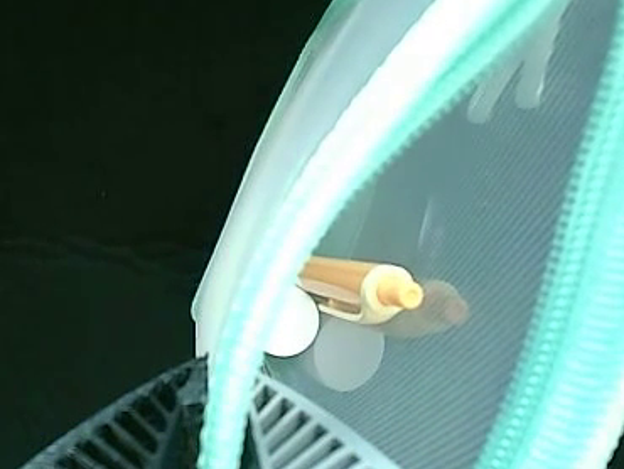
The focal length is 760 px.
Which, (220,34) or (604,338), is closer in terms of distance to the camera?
(604,338)

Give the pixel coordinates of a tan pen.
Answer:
(358, 289)

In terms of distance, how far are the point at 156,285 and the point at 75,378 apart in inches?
2.04

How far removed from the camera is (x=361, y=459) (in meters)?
0.103

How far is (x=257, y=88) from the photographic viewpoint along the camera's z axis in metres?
0.312

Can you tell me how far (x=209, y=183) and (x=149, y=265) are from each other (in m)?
0.042

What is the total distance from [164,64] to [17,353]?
0.136 m

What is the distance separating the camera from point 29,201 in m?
0.323

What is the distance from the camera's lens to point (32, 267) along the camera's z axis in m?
0.319

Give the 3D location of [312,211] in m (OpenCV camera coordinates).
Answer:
(0.000, -0.003, 0.097)

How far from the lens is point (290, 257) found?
99mm

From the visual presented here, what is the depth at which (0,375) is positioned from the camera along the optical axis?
1.036ft

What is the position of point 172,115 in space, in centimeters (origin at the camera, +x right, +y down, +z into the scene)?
(-5.8, -4.9, 31.7)

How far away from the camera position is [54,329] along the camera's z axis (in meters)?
0.314

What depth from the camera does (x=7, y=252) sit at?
0.322 metres

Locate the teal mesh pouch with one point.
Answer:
(503, 203)

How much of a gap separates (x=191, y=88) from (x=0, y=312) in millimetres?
125
